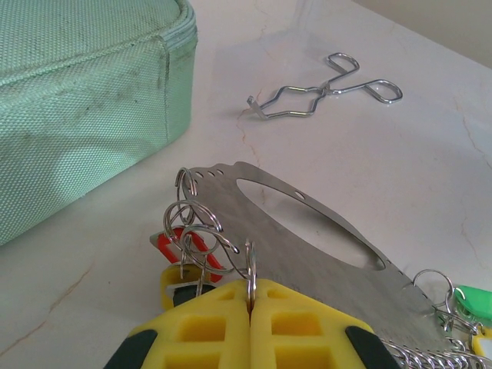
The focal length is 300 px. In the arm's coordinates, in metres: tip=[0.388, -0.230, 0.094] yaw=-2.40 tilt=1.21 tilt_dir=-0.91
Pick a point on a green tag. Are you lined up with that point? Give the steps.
Green tag: at (475, 300)
Where the gripper would land if lowered vertically: (220, 359)
Offset right in the picture ≈ 0.161 m
Offset up in the picture ≈ 0.038 m
Picture right, in the arm's axes = (cos(yaw), sin(yaw)) = (cos(-2.40), sin(-2.40)) = (-0.737, -0.675)
Picture up, in the arm's axes = (-sin(yaw), cos(yaw)) = (0.675, -0.737)
Move = offset right × picture right + offset up × picture up = 0.161 × (-0.737, -0.675) + 0.038 × (0.675, -0.737) = (-0.093, -0.137) m
Goal = tip + move = (0.388, -0.230) + (-0.093, -0.137) = (0.295, -0.367) m
Length of the move = √((-0.093)² + (-0.137)²) = 0.166 m
Lined up (within 0.02 m)? 0.166 ≥ 0.02, so no
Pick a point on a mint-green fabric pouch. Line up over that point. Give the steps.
Mint-green fabric pouch: at (96, 73)
Where the gripper would land if lowered vertically: (220, 359)
Offset right in the picture ≈ -0.078 m
Offset up in the picture ≈ 0.100 m
Picture right, in the arm's axes = (cos(yaw), sin(yaw)) = (cos(-2.40), sin(-2.40)) = (-0.737, -0.675)
Picture up, in the arm's axes = (-sin(yaw), cos(yaw)) = (0.675, -0.737)
Move = offset right × picture right + offset up × picture up = -0.078 × (-0.737, -0.675) + 0.100 × (0.675, -0.737) = (0.125, -0.021) m
Goal = tip + move = (0.388, -0.230) + (0.125, -0.021) = (0.513, -0.251) m
Length of the move = √(0.125² + (-0.021)²) = 0.127 m
Lined up before moving (within 0.02 m)? 0.127 ≥ 0.02, so no
